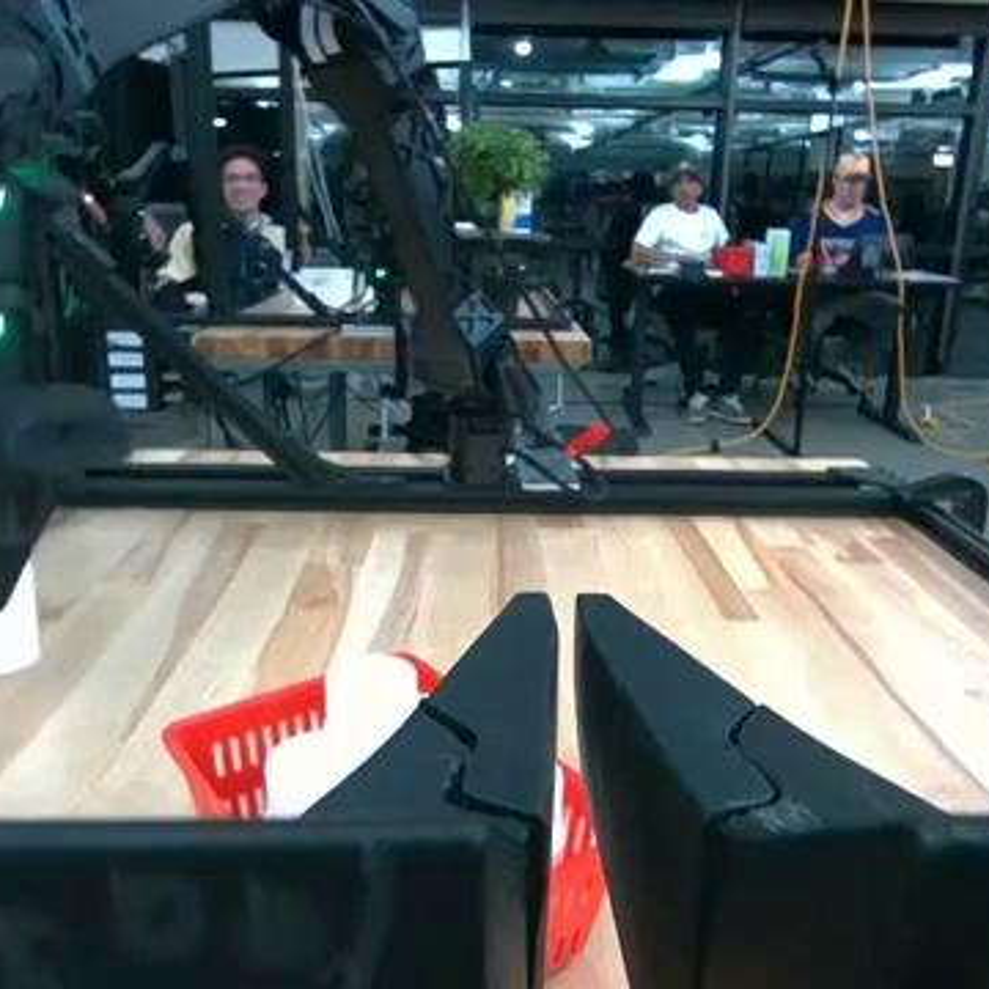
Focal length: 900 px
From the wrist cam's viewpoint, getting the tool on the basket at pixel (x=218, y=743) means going down.
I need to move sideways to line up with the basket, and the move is 11.7cm left.
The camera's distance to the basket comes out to 34.6cm.
